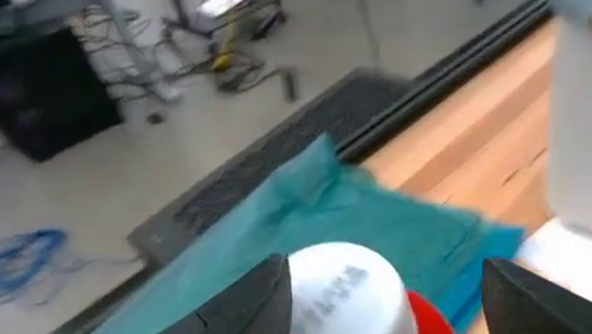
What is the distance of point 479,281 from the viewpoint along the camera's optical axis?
29.2cm

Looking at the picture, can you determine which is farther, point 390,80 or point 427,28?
point 427,28

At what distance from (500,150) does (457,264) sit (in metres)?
0.154

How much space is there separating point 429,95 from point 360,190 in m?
0.175

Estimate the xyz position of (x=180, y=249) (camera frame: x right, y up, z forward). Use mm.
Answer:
(-169, -123, 690)

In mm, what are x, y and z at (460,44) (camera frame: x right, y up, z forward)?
(831, 620, 2248)

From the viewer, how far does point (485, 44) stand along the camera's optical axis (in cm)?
54.8

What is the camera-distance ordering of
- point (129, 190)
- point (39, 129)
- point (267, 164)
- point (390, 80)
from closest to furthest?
point (267, 164), point (390, 80), point (129, 190), point (39, 129)

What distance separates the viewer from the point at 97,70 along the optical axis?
220.2 centimetres

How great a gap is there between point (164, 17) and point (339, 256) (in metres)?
3.118

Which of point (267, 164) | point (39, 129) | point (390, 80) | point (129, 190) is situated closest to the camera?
point (267, 164)

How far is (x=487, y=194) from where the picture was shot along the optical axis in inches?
14.52

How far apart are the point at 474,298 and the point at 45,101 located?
2.250 metres

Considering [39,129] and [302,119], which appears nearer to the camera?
[302,119]

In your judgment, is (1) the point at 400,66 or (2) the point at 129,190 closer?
(2) the point at 129,190

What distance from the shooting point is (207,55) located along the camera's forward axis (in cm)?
266.2

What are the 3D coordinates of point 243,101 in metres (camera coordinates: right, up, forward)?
(-0.242, 0.312, 2.258)

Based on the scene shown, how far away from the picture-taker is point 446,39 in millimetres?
2321

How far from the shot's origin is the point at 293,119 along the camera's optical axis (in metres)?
0.904

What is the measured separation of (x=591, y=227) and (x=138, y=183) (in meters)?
1.821

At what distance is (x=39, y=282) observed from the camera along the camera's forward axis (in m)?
1.596

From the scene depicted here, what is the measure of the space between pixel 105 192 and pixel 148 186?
0.630ft

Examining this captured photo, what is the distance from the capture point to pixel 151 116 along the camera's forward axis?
7.689ft
